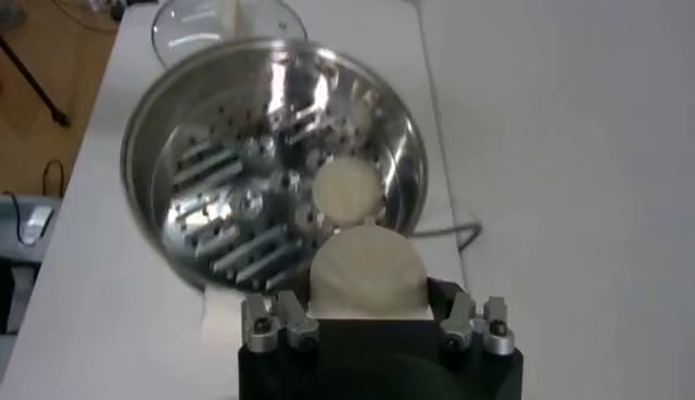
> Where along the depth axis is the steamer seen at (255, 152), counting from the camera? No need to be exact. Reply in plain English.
The steamer seen at (255, 152) has a depth from the camera of 43 cm.
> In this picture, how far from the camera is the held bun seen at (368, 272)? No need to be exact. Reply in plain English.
The depth of the held bun seen at (368, 272) is 23 cm.
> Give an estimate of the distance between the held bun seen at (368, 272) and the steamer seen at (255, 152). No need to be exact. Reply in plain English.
The segment joining the held bun seen at (368, 272) and the steamer seen at (255, 152) has a length of 25 cm.
